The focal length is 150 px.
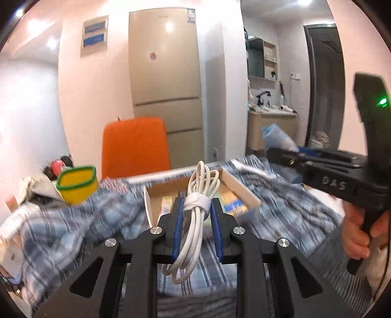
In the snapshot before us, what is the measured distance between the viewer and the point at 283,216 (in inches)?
11.83

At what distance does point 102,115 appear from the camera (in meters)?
1.285

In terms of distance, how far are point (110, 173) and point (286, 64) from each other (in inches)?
94.59

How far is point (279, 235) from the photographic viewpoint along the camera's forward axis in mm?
253

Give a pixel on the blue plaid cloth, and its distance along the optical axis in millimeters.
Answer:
(73, 220), 187 millimeters

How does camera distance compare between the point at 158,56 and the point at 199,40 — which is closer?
the point at 158,56

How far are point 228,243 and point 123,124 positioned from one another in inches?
27.91

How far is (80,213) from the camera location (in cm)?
22.8

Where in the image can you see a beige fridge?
(166,73)

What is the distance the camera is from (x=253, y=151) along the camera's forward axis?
1917mm

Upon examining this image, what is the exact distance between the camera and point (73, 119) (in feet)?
3.848

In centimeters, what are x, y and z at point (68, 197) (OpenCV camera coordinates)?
(-35.3, 9.3, 30.2)

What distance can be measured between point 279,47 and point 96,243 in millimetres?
2684

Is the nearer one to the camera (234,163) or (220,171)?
(220,171)

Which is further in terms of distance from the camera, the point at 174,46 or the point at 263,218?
the point at 174,46

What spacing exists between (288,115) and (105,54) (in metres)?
2.123

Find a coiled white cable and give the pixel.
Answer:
(195, 220)

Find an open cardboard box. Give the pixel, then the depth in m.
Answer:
(244, 193), 0.359 m

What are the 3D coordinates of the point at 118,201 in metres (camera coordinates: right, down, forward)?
(-0.197, 0.099, 0.346)

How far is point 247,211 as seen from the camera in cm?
29.0

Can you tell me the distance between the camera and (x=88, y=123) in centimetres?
126.2
